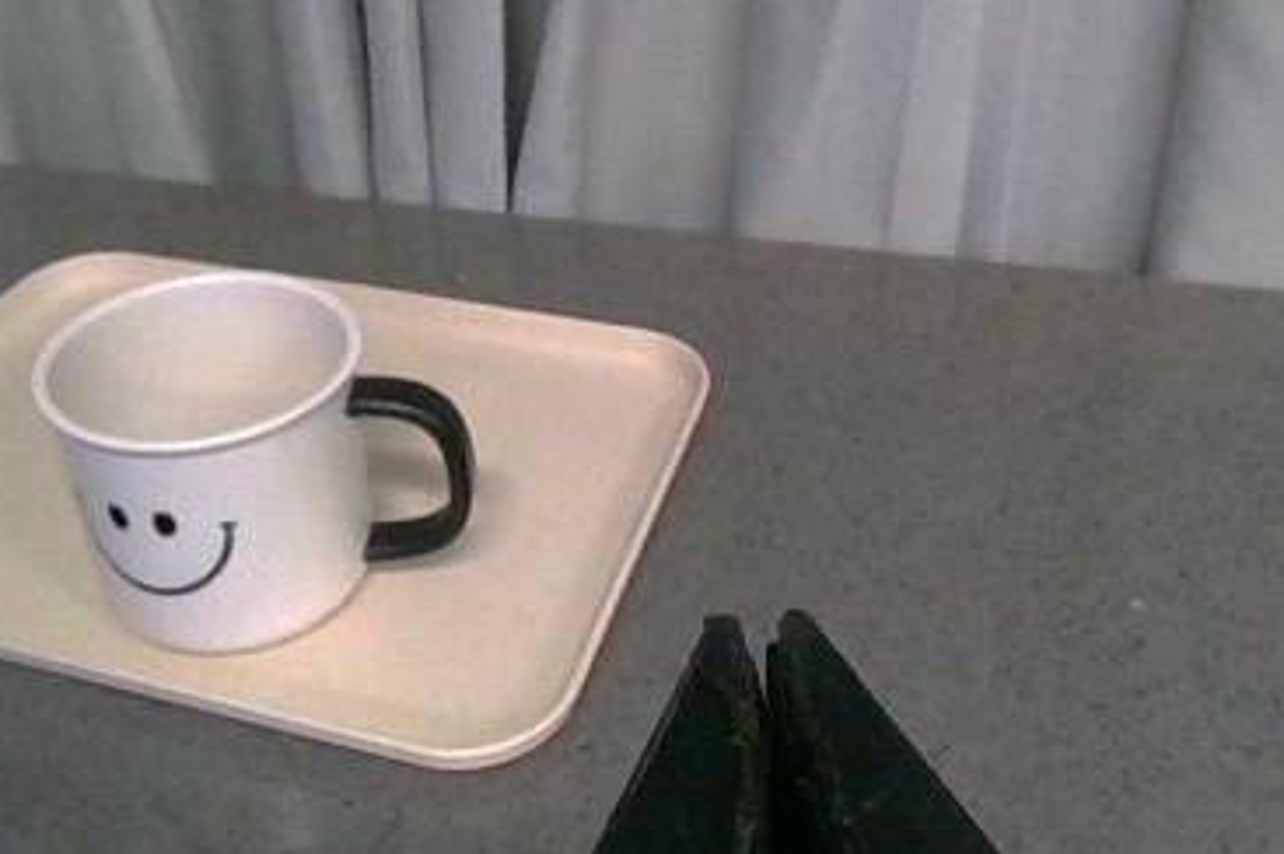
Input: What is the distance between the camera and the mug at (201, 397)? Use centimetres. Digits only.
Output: 46.3
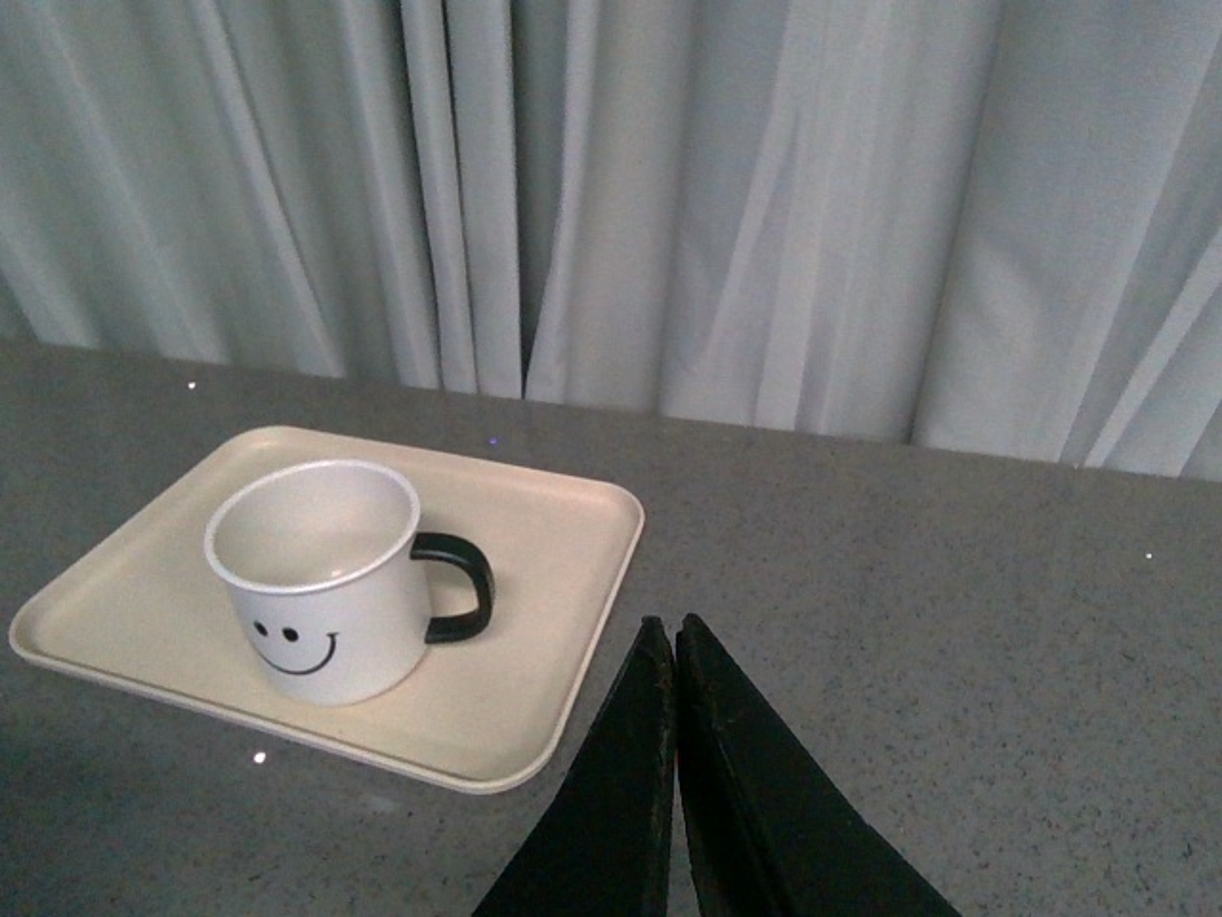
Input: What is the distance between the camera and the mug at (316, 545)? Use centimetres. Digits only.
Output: 39.3
